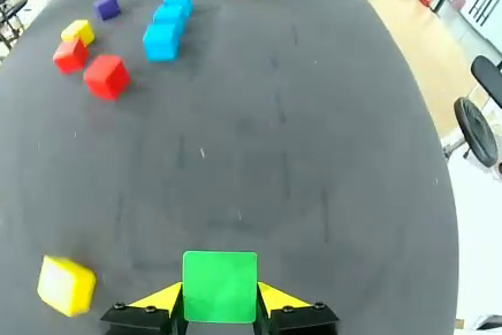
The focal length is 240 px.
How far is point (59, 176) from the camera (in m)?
0.182
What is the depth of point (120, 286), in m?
0.160
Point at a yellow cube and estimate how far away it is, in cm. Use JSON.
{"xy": [66, 286], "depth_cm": 12.9}
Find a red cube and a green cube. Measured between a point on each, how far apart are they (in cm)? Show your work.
Red cube: pixel (107, 78), depth ≈ 18.0 cm
Green cube: pixel (219, 280), depth ≈ 8.6 cm
Gap in the image plane ≈ 17.3 cm
Depth gap = 18.0 - 8.6 = 9.4 cm
Straight-line distance = sqrt(gap in the image plane^2 + depth gap^2) = sqrt(17.3^2 + 9.4^2) = 19.7 cm
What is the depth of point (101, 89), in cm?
19.2
